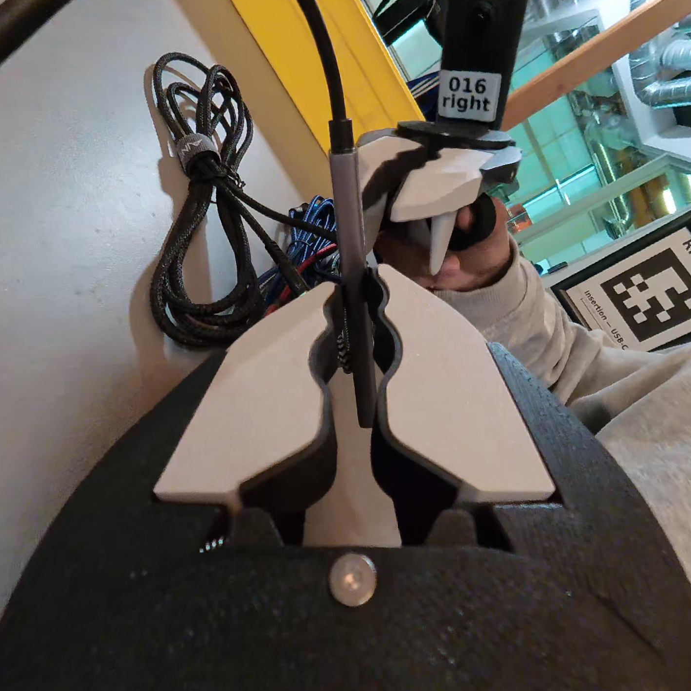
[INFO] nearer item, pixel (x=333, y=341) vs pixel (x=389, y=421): pixel (x=389, y=421)
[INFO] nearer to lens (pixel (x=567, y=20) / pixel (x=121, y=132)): pixel (x=121, y=132)
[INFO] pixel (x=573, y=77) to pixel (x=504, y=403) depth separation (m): 2.245
